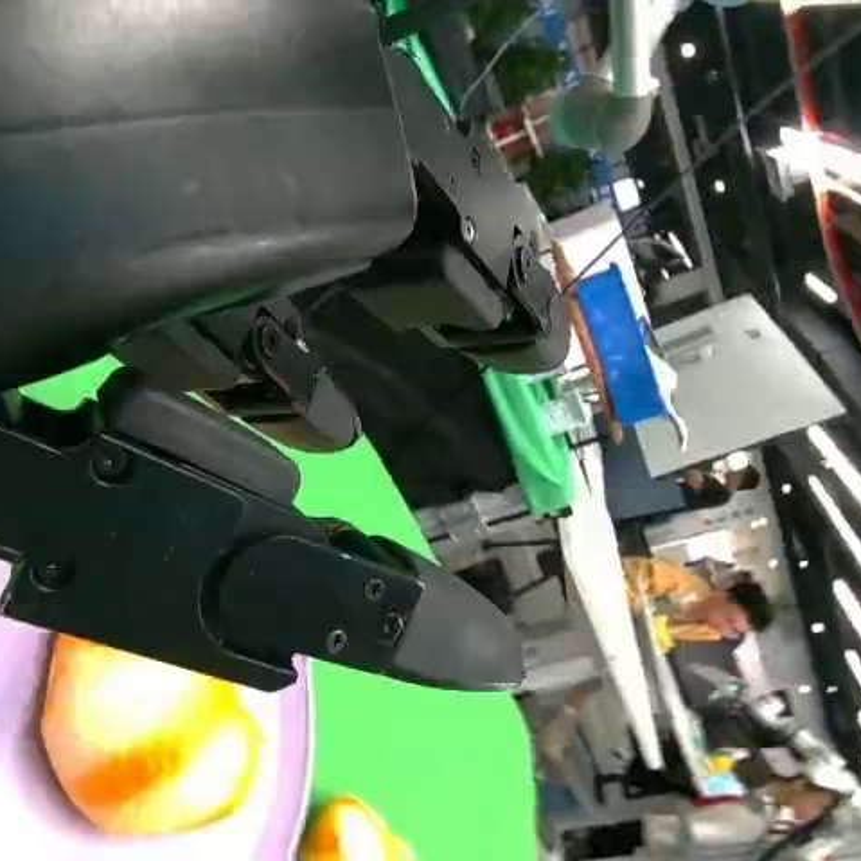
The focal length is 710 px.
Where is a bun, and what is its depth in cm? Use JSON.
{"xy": [142, 728], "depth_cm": 22.5}
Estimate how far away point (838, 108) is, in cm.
525.1
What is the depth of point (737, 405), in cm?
137.7
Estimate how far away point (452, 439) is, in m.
1.01
